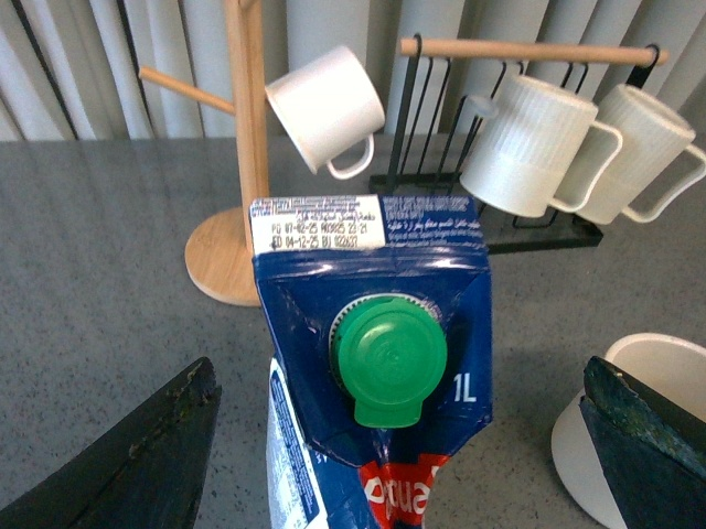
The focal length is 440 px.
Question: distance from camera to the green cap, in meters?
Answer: 0.111 meters

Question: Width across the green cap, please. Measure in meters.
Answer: 0.029 meters

